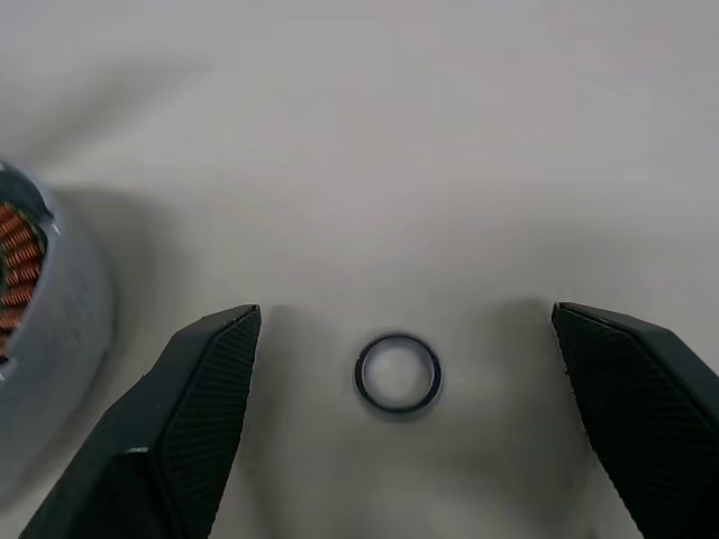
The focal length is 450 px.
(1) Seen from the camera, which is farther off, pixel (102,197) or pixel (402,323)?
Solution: pixel (102,197)
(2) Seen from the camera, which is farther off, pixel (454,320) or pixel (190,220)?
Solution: pixel (190,220)
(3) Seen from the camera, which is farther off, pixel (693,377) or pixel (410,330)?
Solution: pixel (410,330)
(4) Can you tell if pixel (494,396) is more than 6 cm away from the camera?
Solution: yes
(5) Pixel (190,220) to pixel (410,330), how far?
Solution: 7.4 cm
